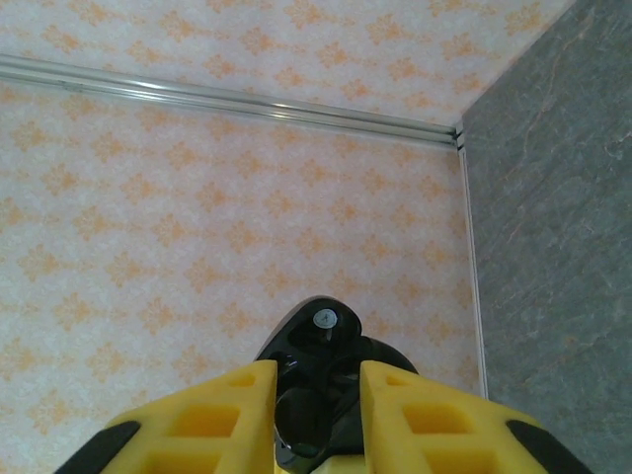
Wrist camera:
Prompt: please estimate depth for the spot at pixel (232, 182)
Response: about 707 millimeters

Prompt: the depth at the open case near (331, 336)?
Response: about 118 millimeters

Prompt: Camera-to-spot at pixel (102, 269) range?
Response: about 616 millimeters

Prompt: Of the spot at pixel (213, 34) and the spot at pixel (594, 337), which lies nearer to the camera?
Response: the spot at pixel (594, 337)

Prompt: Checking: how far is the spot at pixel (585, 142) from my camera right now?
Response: about 471 millimeters

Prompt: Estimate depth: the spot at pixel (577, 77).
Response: about 492 millimeters

